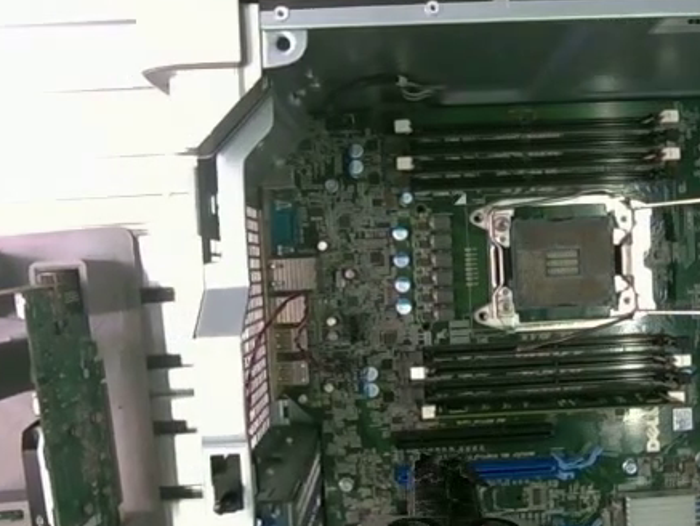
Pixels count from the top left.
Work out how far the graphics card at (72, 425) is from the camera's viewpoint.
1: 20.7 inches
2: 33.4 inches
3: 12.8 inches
3: 12.8 inches
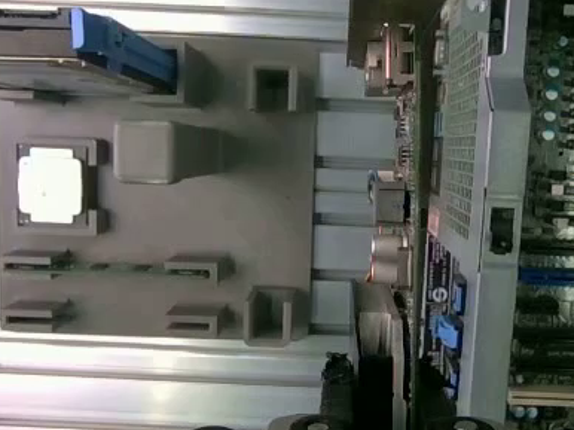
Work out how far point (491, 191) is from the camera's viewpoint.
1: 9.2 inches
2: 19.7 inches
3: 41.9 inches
1: 9.2 inches
